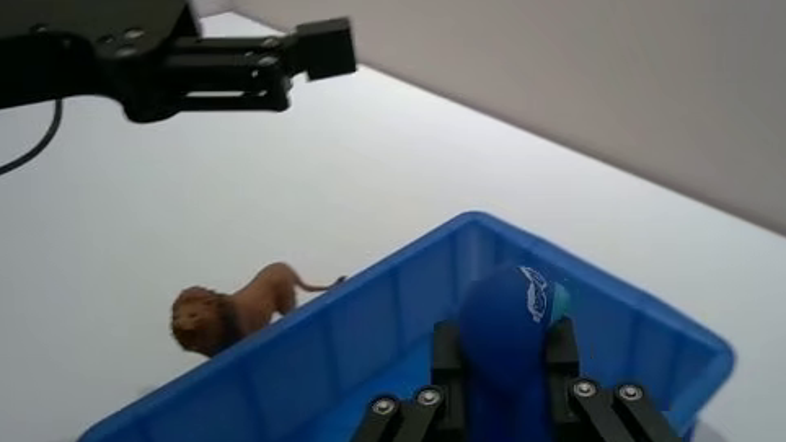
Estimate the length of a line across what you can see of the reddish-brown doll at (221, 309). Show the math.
Actual span ≈ 8.0 cm
Edges: (174, 337), (293, 269)
Span in pixels = √((293 − 174)² + (337 − 269)²) = 137 px
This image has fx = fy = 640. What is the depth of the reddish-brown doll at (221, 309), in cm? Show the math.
Distance = focal length × actual span ÷ span in pixels = 640 × 8.0 ÷ 137 = 37.4 cm
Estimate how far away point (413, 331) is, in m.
0.389
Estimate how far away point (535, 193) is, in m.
0.551
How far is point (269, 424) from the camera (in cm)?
32.6
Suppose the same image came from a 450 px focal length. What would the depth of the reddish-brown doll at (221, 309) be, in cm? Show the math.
Distance = focal length × actual span ÷ span in pixels = 450 × 8.0 ÷ 137 = 26.3 cm
